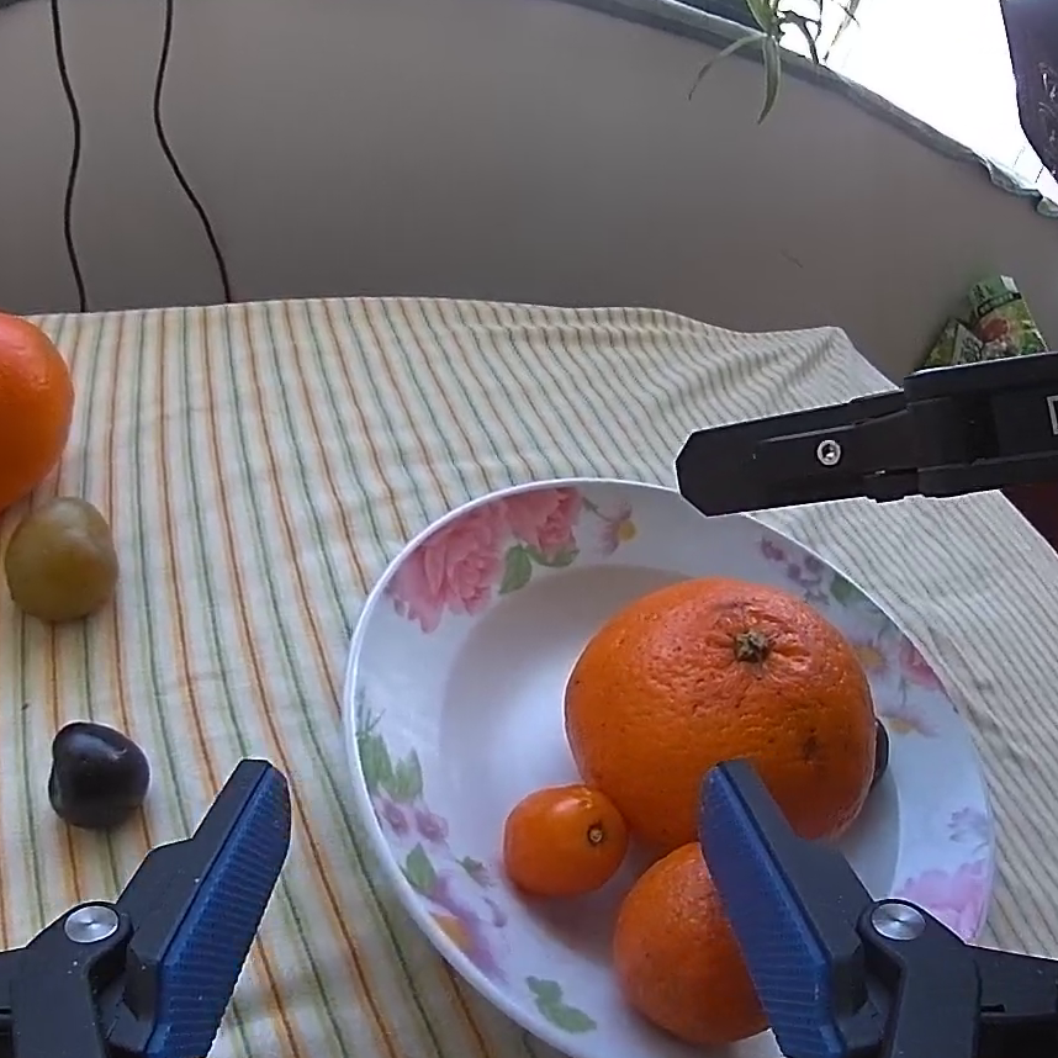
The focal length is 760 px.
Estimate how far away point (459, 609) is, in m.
0.192
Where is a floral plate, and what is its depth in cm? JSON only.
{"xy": [461, 668], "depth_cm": 18.6}
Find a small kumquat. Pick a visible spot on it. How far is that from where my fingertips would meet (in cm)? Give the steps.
Where the fingertips would meet: at (493, 771), depth: about 13.1 cm
Small kumquat: at (562, 837), depth: about 14.2 cm
Ahead = object depth - fingertip depth = 14.2 - 13.1 = 1.1 cm
Right of the fingertips: about 1.4 cm
Down from the fingertips: about 1.7 cm
Straight-line distance = sqrt(ahead^2 + right^2 + down^2) = sqrt(1.1^2 + 1.4^2 + 1.7^2) = 2.5 cm
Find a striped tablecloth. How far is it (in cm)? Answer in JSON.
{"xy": [387, 397], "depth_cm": 29.4}
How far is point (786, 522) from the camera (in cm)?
30.3
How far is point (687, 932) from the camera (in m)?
0.115
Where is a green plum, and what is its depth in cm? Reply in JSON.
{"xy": [61, 560], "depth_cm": 17.1}
